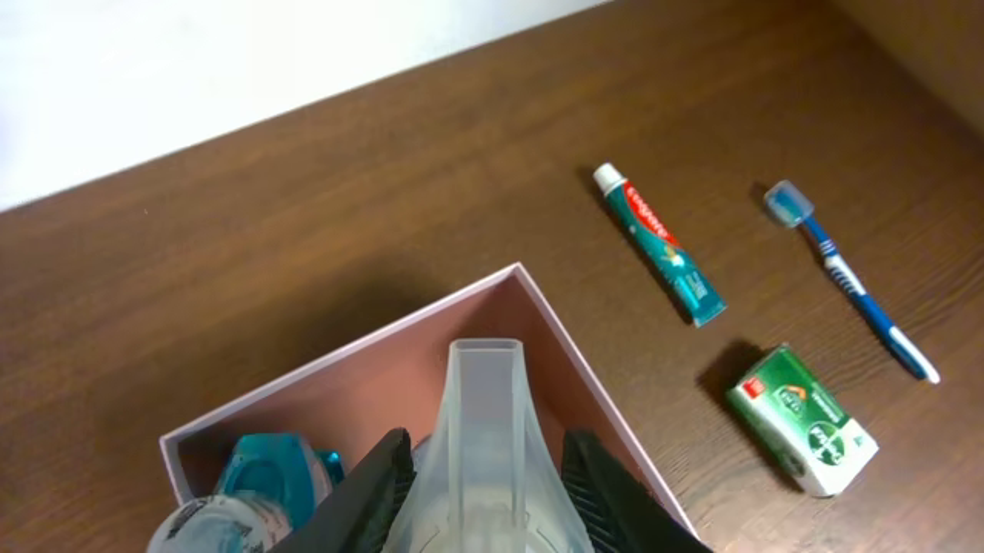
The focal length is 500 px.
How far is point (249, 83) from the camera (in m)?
0.372
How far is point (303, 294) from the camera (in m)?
0.351
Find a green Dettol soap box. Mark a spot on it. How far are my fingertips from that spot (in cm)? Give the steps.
Where the fingertips would meet: pixel (488, 454), depth ≈ 9.5 cm
Green Dettol soap box: pixel (818, 440), depth ≈ 32.3 cm
Forward = object depth - fingertip depth = 32.3 - 9.5 = 22.8 cm
Right of the fingertips ≈ 21.4 cm
Down from the fingertips ≈ 7.3 cm
Total distance = √(forward² + right² + down²) = √(22.8² + 21.4² + 7.3²) = 32.1 cm
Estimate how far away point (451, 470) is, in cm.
7.2
